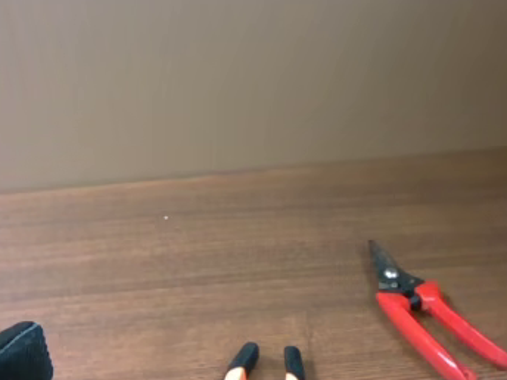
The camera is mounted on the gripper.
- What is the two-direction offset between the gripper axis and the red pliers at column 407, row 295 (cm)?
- 10.2cm to the right, then 17.9cm down
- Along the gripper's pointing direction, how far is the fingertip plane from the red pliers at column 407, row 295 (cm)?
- 24.0cm
